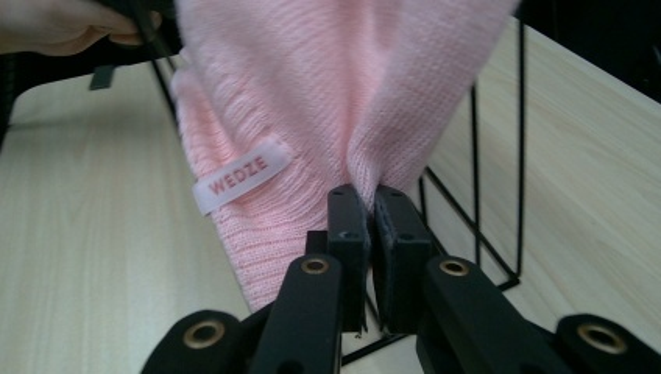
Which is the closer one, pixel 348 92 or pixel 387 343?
pixel 348 92

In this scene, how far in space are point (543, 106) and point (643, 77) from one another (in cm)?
120.8

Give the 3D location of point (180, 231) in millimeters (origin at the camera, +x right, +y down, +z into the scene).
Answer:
(-112, 33, 255)

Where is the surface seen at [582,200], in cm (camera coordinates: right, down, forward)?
(19.5, 0.9, 25.9)

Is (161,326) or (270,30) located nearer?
(270,30)

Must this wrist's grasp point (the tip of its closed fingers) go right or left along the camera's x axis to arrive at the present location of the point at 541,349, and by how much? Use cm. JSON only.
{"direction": "right", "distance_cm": 2.1}

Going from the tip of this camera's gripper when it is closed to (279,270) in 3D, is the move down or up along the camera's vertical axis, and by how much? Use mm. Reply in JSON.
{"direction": "down", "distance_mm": 23}

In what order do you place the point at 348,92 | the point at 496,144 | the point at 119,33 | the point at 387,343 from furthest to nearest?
1. the point at 496,144
2. the point at 119,33
3. the point at 387,343
4. the point at 348,92

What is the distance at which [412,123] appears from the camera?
0.10 meters

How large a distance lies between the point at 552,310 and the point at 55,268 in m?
0.34

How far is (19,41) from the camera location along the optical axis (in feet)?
0.78

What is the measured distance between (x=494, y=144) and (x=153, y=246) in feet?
0.96

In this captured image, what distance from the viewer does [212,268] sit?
0.23 metres

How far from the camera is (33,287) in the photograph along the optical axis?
0.758 ft

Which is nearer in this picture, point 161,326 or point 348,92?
point 348,92

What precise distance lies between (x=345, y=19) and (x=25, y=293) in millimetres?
274

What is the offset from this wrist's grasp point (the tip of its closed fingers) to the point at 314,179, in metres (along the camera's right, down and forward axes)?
(-0.015, -0.011, 0.022)

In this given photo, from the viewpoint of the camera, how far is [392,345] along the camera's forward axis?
0.20 metres

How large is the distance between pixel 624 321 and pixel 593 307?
0.02 m

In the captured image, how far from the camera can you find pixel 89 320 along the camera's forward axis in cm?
21.6

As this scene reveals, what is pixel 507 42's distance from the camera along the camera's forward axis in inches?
15.76

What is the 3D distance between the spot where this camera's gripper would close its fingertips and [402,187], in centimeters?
2.0

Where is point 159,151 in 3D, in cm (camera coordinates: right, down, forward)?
(-15.5, -3.3, 30.9)

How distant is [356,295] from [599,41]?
1306mm

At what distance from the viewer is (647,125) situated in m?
0.31

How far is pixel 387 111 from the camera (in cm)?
9.7

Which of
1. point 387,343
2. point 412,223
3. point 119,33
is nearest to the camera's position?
point 412,223
